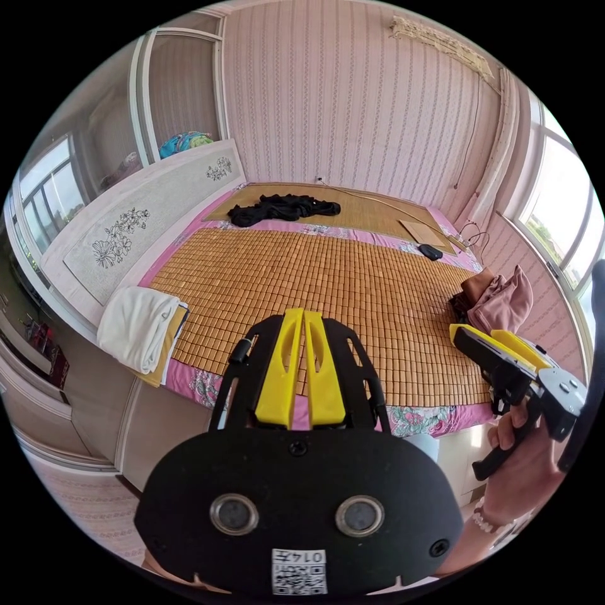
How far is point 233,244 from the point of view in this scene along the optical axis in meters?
1.130

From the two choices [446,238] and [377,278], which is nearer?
[377,278]

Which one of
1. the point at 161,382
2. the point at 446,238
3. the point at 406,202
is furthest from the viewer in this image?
the point at 406,202

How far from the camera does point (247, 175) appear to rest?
1.973m

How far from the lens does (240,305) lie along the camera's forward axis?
2.721 feet

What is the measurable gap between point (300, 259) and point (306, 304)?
13.17 inches

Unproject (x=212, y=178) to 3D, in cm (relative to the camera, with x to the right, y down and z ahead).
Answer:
(-95.6, -135.3, 141.0)

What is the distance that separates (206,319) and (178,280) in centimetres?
40.9

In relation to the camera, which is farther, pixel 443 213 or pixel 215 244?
pixel 443 213

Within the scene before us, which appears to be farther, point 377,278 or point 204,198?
point 204,198

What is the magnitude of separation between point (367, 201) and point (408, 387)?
1.837 m

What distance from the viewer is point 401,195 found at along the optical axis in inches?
72.93

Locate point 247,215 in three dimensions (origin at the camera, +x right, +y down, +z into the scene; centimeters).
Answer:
(-45.7, -75.6, 128.5)

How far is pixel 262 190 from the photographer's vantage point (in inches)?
70.21

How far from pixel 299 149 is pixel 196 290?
2.050 m

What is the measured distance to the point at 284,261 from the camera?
1024 mm

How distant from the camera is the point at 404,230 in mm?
1343

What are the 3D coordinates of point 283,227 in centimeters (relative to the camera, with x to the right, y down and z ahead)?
(-15.3, -60.7, 125.4)

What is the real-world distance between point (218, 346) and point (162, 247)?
3.429ft

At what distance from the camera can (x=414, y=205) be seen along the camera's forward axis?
1788mm

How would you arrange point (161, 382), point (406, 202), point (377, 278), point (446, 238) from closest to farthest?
point (161, 382)
point (377, 278)
point (446, 238)
point (406, 202)

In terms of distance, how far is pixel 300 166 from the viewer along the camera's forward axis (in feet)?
5.975

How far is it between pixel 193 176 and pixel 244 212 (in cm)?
66.0
